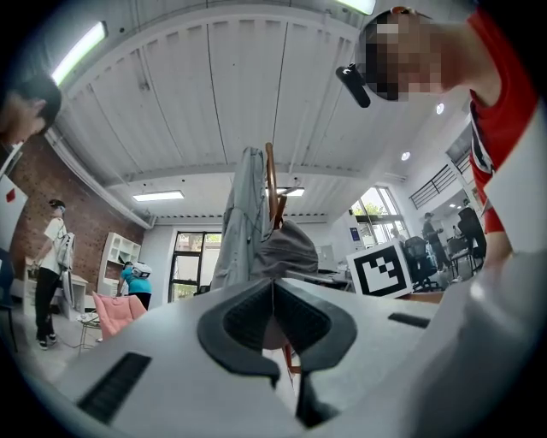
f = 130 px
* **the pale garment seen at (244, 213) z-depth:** 31 centimeters
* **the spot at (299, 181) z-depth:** 244 centimeters
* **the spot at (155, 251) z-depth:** 314 centimeters
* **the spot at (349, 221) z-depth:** 412 centimeters
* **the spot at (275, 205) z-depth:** 38 centimeters
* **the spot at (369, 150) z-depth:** 176 centimeters
